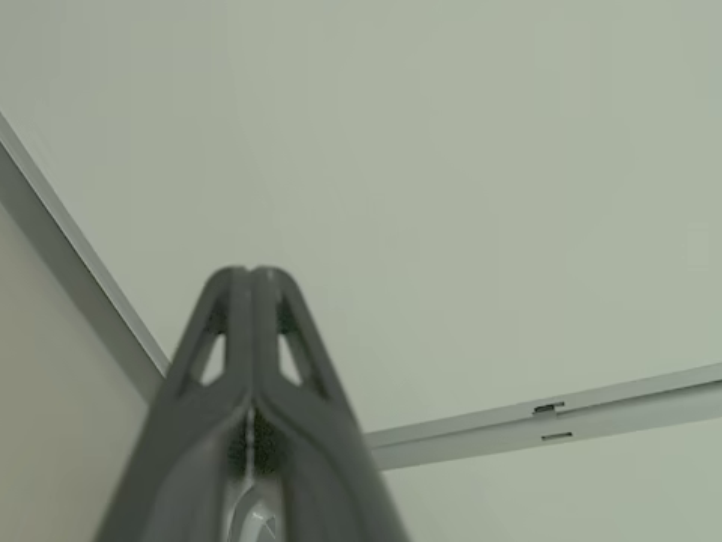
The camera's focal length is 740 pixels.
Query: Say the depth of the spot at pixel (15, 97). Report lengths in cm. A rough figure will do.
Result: 71
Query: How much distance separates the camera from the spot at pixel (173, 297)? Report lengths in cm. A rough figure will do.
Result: 85
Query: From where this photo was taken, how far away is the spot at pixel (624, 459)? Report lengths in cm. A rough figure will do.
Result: 99
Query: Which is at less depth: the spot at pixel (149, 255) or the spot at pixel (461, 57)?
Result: spot at pixel (461, 57)
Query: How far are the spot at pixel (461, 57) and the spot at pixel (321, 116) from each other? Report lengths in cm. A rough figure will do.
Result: 14
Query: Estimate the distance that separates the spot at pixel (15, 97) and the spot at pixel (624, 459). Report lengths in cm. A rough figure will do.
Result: 85
